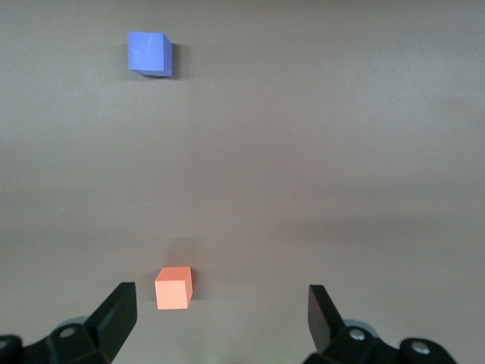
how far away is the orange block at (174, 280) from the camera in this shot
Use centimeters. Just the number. 57.7
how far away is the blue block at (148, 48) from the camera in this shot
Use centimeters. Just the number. 48.7
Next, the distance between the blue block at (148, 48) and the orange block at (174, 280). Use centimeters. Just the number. 42.7
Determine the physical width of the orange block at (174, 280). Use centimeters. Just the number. 7.3
